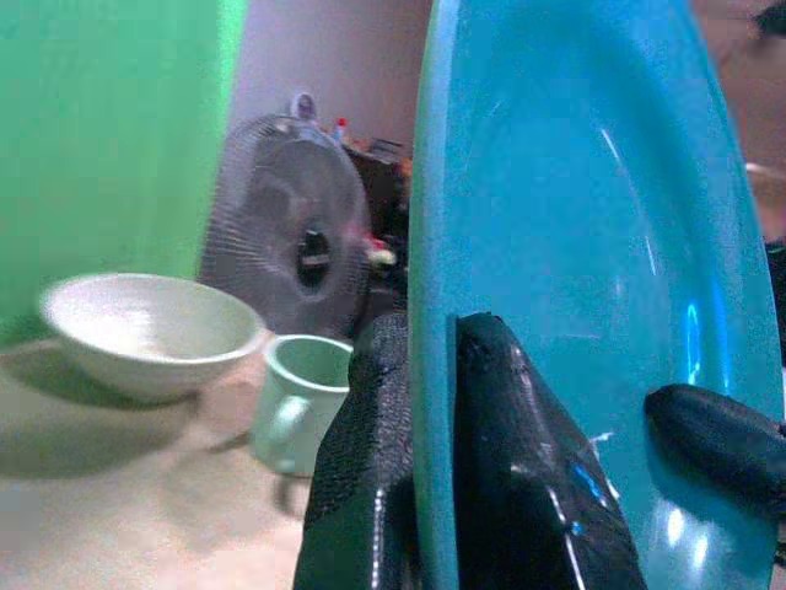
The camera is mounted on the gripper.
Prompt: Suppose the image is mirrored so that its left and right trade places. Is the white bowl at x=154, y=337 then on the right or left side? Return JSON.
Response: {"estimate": "right"}

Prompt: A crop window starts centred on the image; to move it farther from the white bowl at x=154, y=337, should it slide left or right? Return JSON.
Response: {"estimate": "right"}

